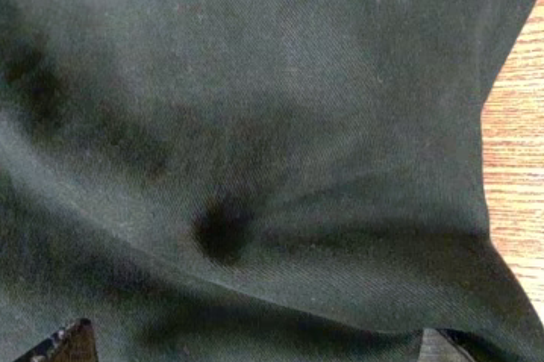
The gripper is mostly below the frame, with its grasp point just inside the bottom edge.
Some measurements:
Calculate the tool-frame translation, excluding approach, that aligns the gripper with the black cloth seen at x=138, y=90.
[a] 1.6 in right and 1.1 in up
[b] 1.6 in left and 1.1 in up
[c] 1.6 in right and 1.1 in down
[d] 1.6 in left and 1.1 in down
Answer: b
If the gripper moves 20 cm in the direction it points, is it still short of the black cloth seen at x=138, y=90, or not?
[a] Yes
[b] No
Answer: b
